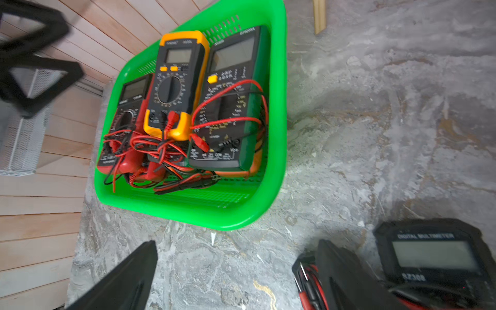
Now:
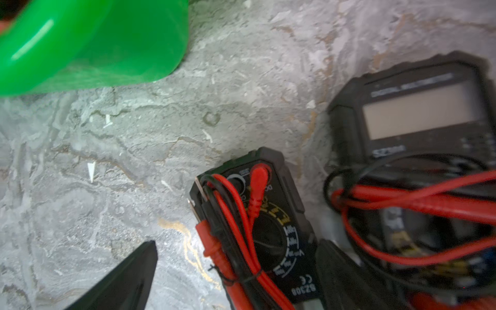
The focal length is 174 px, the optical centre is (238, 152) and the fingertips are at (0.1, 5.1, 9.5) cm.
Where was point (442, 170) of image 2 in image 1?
[453, 299]
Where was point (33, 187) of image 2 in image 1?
[178, 240]
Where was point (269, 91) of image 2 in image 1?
[330, 210]
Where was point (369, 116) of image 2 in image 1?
[397, 249]
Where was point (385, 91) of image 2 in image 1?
[407, 236]
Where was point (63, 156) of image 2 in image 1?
[197, 226]
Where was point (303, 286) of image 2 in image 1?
out of view
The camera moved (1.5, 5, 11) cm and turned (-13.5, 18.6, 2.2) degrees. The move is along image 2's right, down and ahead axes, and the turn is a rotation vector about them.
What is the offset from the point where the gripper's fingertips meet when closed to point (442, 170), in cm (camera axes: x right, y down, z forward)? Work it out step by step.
Same point in image 1: (453, 299)
Lens distortion: small
Without the rotation = (453, 299) rotated by (13.5, -18.6, -2.2) degrees = (336, 210)
Parallax in x = 336 - 442 = -106 px
Pixels from centre = 336 - 238 = 98 px
Depth = (focal length × move right - pixels from centre × move ahead) / parallax = (174 × 1.5 - 98 × 11) / (-106) = (261 - 1078) / (-106) = -817 / (-106) = 7.7 cm
Right of the camera = (x - centre x) × depth / focal length = (442 - 238) × 7.7 / 174 = 9.0 cm
Down from the camera = (y - centre y) × depth / focal length = (170 - 152) × 7.7 / 174 = 0.8 cm
From the fingertips = (right, down, depth) - fingertips = (9.0, 0.8, 7.7) - (0.1, 5.1, 9.5) = (8.9, -4.3, -1.8) cm
Would the fingertips close on that exact spot? no
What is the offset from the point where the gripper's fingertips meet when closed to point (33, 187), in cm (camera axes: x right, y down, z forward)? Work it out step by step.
Same point in image 1: (178, 240)
Lens distortion: small
Without the rotation = (178, 240) rotated by (13.5, -18.6, -2.2) degrees = (117, 207)
Parallax in x = 117 - 33 = 84 px
Pixels from centre = 117 - 238 = -121 px
Depth = (focal length × move right - pixels from centre × move ahead) / parallax = (174 × 1.5 - (-121) × 11) / 84 = (261 - (-1331)) / 84 = 1592 / 84 = 19.0 cm
Right of the camera ≈ -22.4 cm
Down from the camera ≈ 3.6 cm
From the fingertips = (right, down, depth) - fingertips = (-22.4, 3.6, 19.0) - (0.1, 5.1, 9.5) = (-22.5, -1.5, 9.5) cm
Would the fingertips close on that exact spot? no
